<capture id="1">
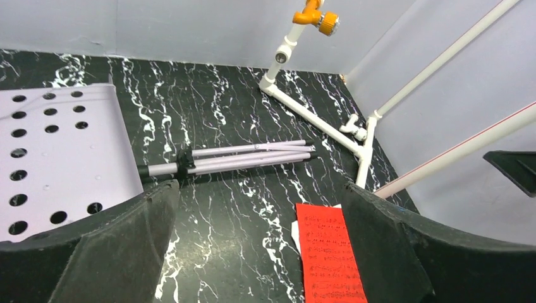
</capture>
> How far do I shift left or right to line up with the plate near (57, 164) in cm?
left: 31.1
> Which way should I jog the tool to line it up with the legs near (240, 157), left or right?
left
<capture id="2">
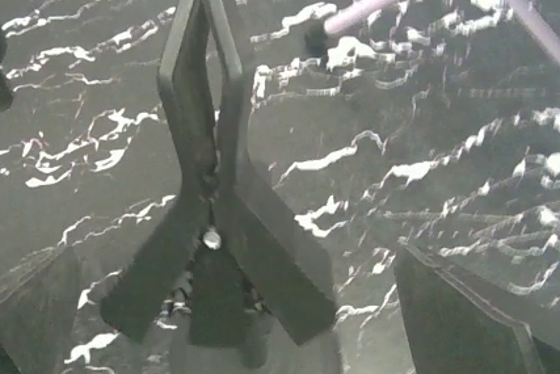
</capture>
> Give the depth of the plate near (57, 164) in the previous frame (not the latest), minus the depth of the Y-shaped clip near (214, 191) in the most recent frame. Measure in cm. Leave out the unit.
30.0
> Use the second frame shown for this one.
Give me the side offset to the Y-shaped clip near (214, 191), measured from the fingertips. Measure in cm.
left: 0.5
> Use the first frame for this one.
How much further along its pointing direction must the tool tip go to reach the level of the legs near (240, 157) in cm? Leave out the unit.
28.2
